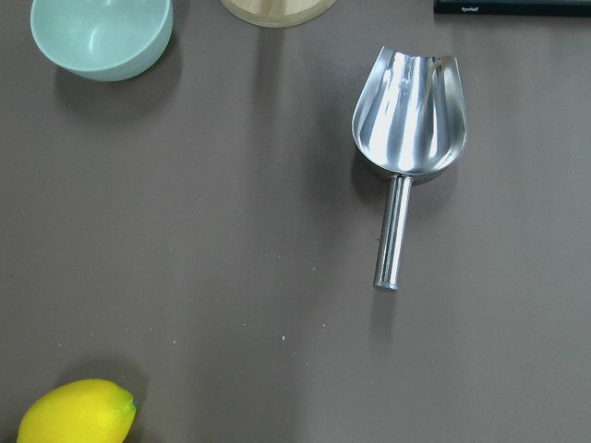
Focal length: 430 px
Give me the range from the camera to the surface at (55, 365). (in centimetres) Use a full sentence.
The surface at (55, 365) has a depth from the camera of 38.3 centimetres.
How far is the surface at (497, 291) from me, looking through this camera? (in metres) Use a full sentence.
The distance between the lens and the surface at (497, 291) is 0.367 metres.
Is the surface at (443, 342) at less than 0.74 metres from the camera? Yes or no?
Yes
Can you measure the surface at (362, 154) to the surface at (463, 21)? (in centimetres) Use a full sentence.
distance from the surface at (362, 154) to the surface at (463, 21) is roughly 19.3 centimetres
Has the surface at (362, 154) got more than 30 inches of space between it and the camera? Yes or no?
No
